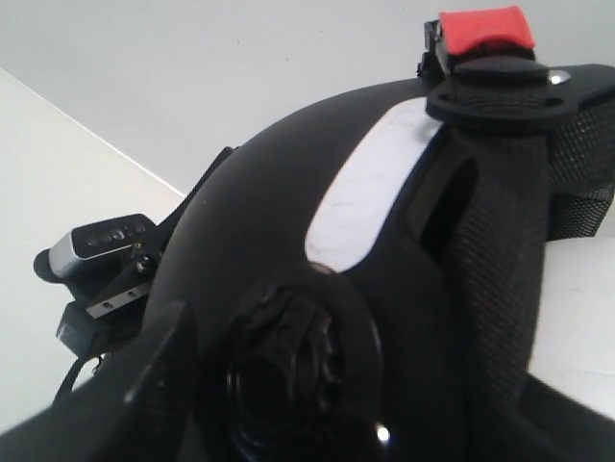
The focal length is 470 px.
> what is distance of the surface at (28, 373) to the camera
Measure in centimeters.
52.7
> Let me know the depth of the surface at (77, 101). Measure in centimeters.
71.6
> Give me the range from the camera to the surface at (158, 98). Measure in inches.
26.0
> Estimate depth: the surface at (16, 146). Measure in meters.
0.658
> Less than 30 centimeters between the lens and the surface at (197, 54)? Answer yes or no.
No.
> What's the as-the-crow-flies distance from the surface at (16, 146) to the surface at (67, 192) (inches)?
3.8
